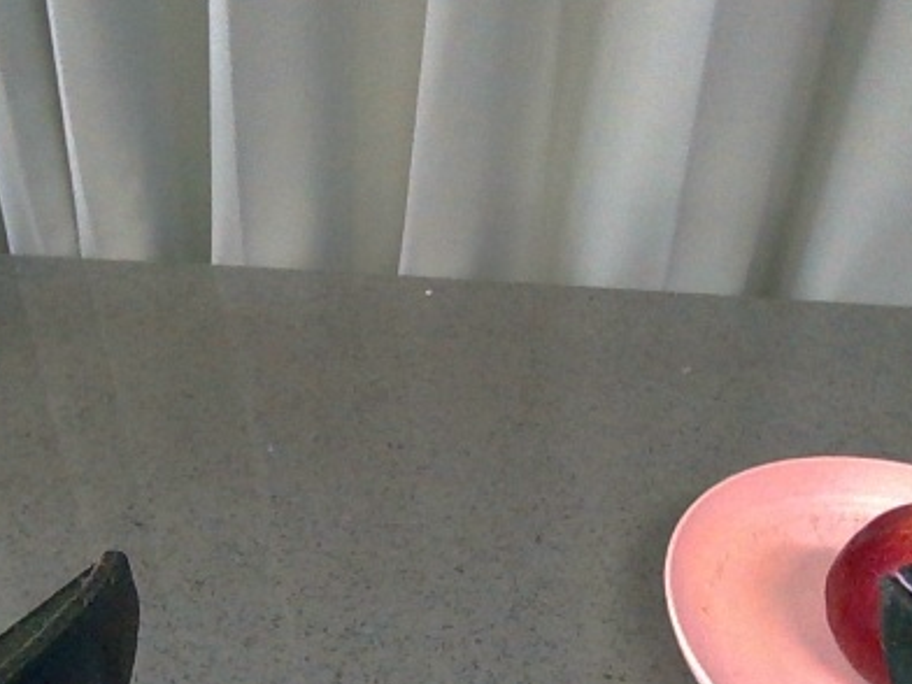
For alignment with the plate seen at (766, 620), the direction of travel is right.
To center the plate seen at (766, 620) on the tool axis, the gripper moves 6 inches to the right and 9 inches down.
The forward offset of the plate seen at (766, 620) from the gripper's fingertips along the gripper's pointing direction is 9 inches.
